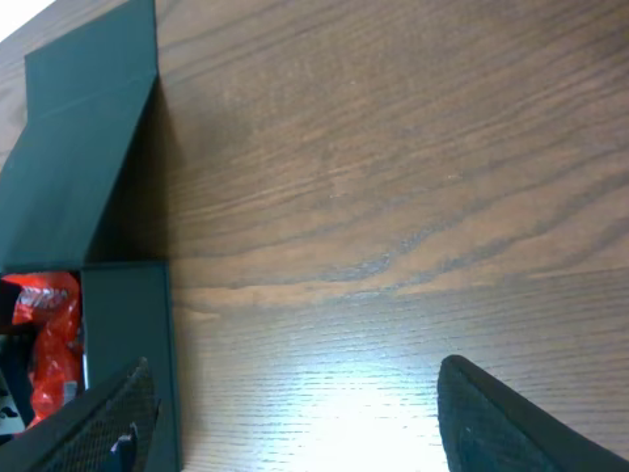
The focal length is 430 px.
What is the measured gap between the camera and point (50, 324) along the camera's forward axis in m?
0.316

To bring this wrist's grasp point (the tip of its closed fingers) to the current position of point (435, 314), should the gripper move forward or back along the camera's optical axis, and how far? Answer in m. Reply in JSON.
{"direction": "forward", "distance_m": 0.166}

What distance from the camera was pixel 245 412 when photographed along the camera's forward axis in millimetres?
321

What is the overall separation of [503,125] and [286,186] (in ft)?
0.473

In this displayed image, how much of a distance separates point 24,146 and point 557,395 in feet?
1.652

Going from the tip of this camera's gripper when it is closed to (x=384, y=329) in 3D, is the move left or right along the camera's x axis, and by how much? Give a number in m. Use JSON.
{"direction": "right", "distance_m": 0.050}

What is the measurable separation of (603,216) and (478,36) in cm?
12.1

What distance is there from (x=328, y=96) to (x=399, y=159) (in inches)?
2.68

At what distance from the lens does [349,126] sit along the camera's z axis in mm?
286

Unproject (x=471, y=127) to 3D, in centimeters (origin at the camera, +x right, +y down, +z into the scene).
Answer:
(9.1, -6.3, 25.3)

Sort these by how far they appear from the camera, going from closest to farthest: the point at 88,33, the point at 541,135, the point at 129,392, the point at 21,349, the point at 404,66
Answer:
the point at 129,392 → the point at 541,135 → the point at 404,66 → the point at 21,349 → the point at 88,33

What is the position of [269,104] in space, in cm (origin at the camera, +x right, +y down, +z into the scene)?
(-3.4, -9.8, 31.4)

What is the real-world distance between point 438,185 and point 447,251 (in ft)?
0.130

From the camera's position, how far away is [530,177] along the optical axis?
0.239 metres

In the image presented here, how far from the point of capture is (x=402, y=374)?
270mm

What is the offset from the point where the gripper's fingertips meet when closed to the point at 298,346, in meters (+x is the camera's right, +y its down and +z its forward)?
(-0.006, 0.044, 0.207)

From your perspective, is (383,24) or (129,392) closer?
(129,392)

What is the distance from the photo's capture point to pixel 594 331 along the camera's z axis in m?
0.226

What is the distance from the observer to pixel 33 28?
1.476 ft

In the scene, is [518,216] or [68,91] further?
[68,91]

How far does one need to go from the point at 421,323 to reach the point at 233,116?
205 millimetres

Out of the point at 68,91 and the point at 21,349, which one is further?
the point at 68,91

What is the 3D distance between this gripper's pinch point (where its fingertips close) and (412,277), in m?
0.185

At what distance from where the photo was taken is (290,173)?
1.002 ft

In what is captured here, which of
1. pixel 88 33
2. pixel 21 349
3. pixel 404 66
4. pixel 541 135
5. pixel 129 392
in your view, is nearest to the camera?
pixel 129 392

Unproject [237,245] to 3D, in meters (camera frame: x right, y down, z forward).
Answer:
(-0.059, 0.008, 0.325)

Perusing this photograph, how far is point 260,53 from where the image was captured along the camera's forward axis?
0.317m
